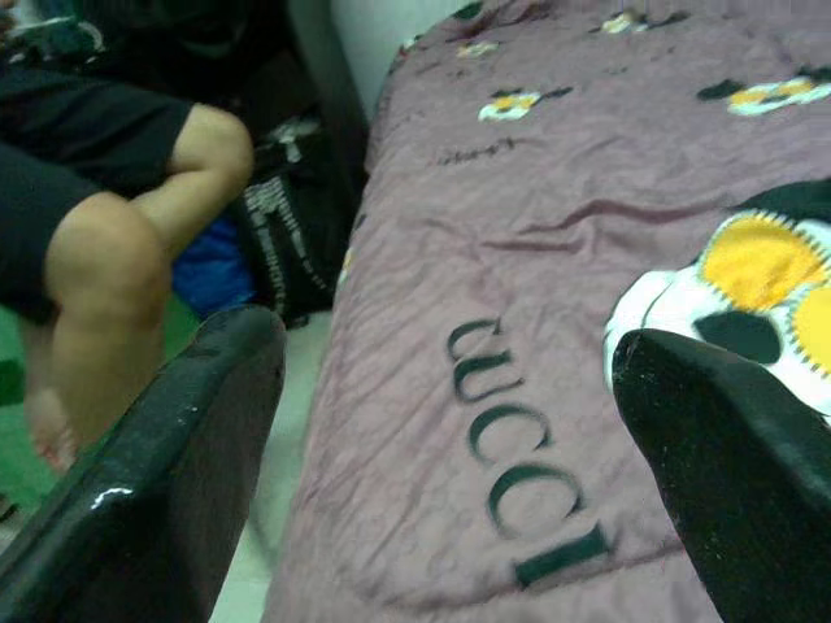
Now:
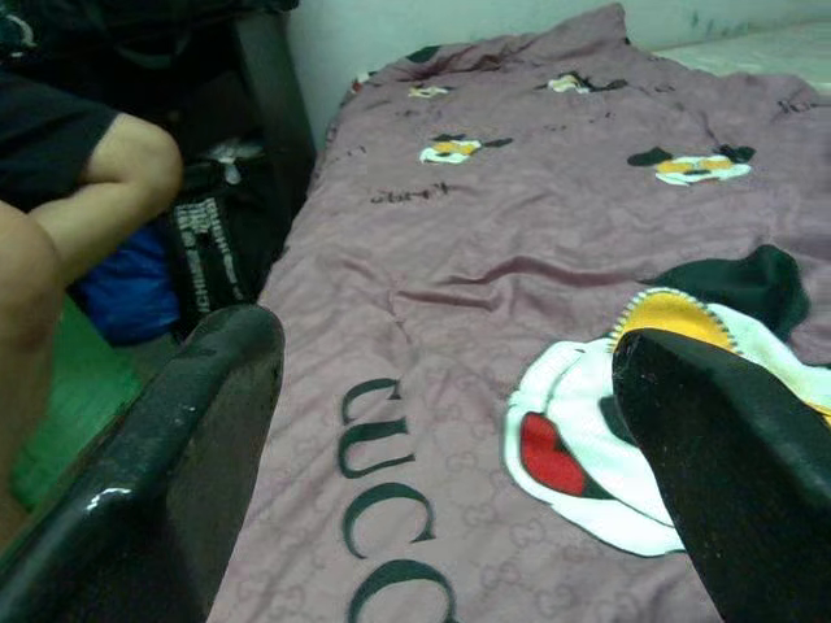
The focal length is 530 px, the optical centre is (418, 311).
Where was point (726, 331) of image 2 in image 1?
[817, 248]
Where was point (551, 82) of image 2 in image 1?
[605, 23]
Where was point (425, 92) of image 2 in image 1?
[475, 50]
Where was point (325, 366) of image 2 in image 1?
[425, 313]
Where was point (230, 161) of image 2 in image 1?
[290, 140]
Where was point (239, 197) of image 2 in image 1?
[301, 175]
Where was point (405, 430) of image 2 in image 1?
[511, 360]
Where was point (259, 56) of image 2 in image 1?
[310, 33]
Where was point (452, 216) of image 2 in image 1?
[522, 168]
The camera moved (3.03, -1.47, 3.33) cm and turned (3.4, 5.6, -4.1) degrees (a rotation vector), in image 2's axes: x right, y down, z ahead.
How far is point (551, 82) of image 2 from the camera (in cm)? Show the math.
In image 1: (605, 23)
Lens distortion: small
With the camera's turn undone = (605, 23) rotated by (-3.4, -5.6, 4.1) degrees = (562, 82)
Parallax in x = 562 - 551 = 11 px
Pixels from centre = 562 - 418 = 144 px
Depth = (focal length × move right - pixels from centre × move ahead) / parallax = (530 × 3.03 - 144 × 3.33) / 11 = (1605.9 - 479.52) / 11 = 1126.38 / 11 = 102.4 cm
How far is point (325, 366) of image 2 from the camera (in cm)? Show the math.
In image 1: (425, 313)
Lens distortion: small
With the camera's turn undone = (425, 313) rotated by (-3.4, -5.6, 4.1) degrees = (372, 343)
Parallax in x = 372 - 325 = 47 px
Pixels from centre = 372 - 418 = -46 px
Depth = (focal length × move right - pixels from centre × move ahead) / parallax = (530 × 3.03 - (-46) × 3.33) / 47 = (1605.9 - (-153.18)) / 47 = 1759.08 / 47 = 37.4 cm
